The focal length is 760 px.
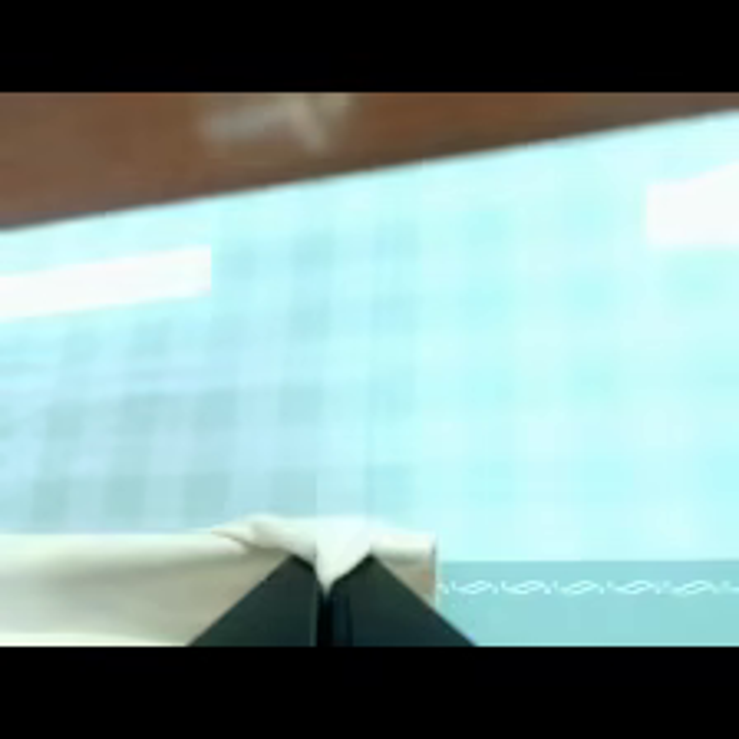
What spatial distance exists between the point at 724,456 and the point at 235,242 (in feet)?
1.508

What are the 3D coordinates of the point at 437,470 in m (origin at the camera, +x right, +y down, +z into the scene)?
(0.089, 0.046, 0.579)

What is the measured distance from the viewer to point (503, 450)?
57.0 cm

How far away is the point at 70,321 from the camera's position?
751mm

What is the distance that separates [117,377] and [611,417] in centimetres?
43.4

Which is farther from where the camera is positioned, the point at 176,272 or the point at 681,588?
the point at 176,272

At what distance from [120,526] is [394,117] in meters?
0.455

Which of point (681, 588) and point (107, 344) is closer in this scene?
point (681, 588)

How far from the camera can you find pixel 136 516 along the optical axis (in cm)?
64.6

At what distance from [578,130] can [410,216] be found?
15.9cm

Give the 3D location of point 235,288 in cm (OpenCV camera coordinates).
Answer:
(-8.0, -11.5, 71.0)

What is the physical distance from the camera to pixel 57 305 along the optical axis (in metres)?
0.763

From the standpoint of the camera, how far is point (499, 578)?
533 millimetres

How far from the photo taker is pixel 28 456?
0.702 m

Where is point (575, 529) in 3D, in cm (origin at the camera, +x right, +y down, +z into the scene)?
(17.9, 8.3, 53.0)

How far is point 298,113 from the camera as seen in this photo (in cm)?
75.3

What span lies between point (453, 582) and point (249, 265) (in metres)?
0.354

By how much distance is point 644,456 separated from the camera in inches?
21.12

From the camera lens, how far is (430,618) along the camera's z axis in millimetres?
143

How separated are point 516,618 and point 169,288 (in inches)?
17.29
